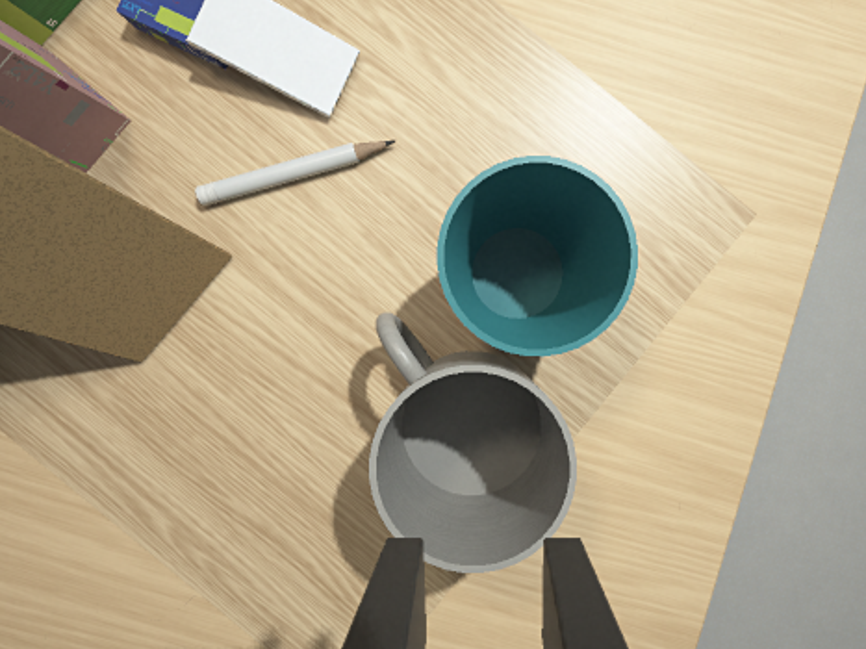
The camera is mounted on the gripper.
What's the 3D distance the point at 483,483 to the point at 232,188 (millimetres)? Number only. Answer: 230
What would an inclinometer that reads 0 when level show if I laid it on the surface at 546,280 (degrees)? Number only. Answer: 0
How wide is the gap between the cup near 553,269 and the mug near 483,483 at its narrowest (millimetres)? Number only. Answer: 8
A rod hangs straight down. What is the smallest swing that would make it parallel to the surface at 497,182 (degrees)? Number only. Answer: 8
